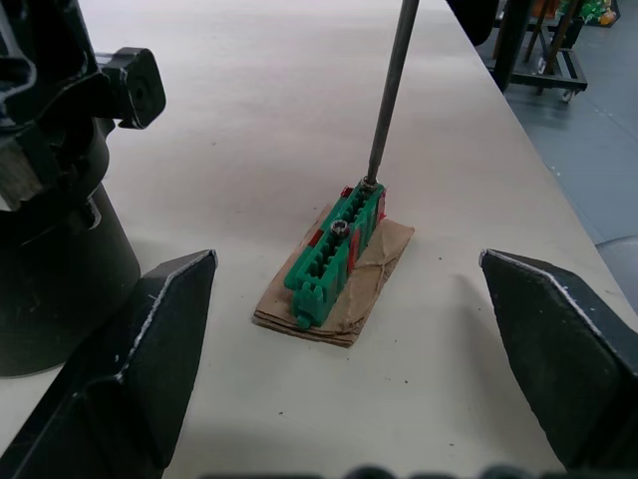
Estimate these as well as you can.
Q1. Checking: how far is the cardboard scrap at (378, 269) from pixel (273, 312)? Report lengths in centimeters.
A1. 3.2

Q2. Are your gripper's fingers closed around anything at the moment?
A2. No, the fingers are wide apart and not gripping anything.

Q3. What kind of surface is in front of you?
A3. It is a pale, smooth tabletop with a few small dark specks on it.

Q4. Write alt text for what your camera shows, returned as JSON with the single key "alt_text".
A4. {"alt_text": "A green and red plastic part on a piece of cardboard, with a thin metal rod touching one end, between dark gripper fingers above a pale tabletop."}

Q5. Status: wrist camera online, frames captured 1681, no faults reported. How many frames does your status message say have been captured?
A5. 1681 frames

